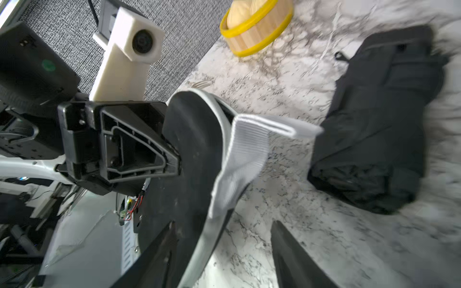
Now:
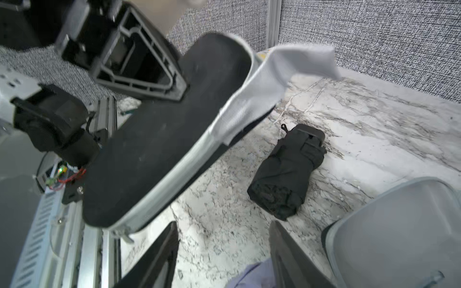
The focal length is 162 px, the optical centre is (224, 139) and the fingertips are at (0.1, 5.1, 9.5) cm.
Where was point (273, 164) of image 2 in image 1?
[338, 129]
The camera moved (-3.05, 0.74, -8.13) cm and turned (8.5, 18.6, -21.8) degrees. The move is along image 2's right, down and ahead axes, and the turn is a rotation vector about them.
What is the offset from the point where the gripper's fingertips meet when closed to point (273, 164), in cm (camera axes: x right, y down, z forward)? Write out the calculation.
Match in image 1: (338, 129)
Lens distortion: small, but non-square pixels can throw off triangulation
Estimated depth ≈ 25.2 cm
Right of the camera ≈ 7.7 cm
Down from the camera ≈ 3.6 cm
Offset = (right, down, depth) - fingertips = (7.7, 3.6, 25.2) - (0.1, 5.1, 9.5) = (7.6, -1.5, 15.7) cm
Is that point where the fingertips would close? no
